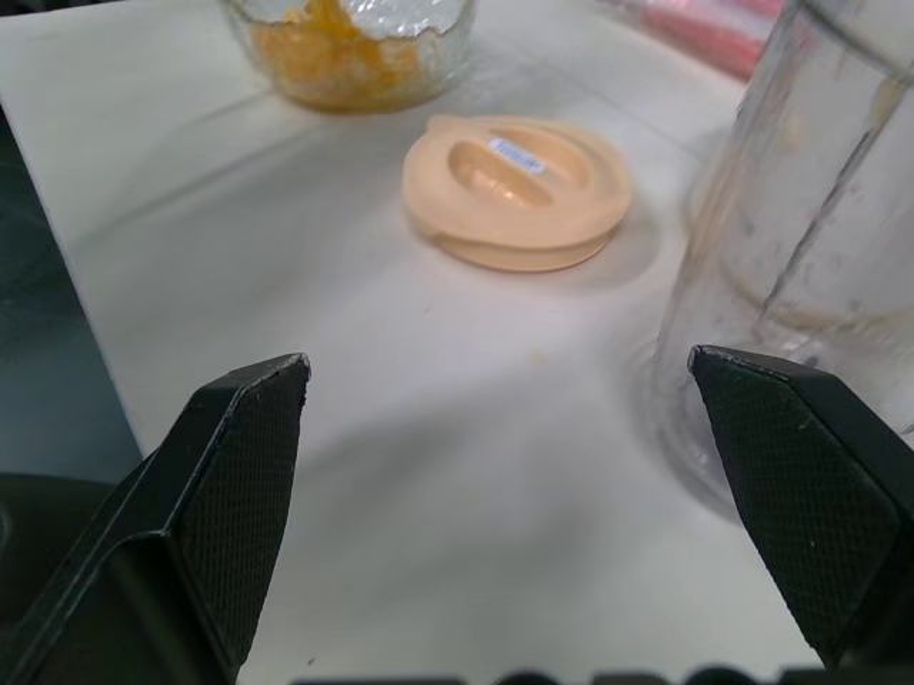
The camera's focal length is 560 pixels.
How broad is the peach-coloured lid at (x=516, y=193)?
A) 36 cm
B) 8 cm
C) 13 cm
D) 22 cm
C
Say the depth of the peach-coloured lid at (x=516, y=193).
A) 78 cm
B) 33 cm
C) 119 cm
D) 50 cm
B
